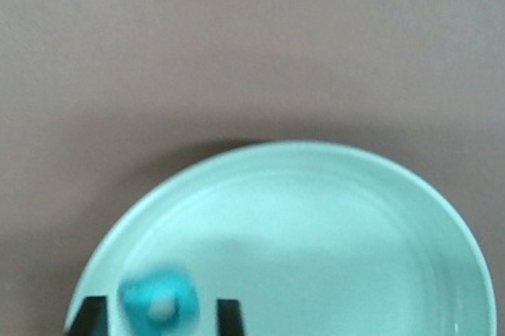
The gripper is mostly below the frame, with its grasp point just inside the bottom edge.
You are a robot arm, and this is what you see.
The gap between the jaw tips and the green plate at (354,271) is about 121 millimetres.
